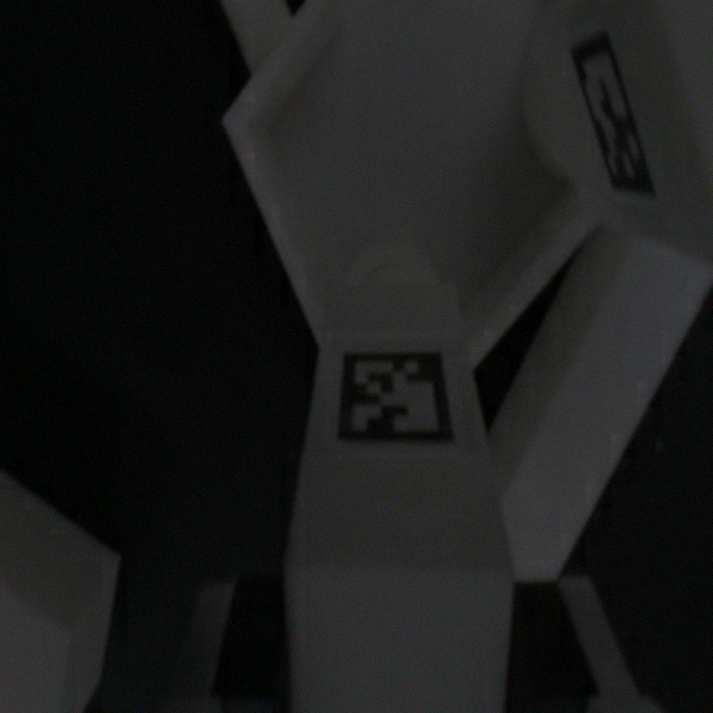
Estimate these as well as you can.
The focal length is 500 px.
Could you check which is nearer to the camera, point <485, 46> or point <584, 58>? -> point <584, 58>
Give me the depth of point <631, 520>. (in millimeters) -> ~165 mm
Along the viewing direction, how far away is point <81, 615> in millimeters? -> ~159 mm
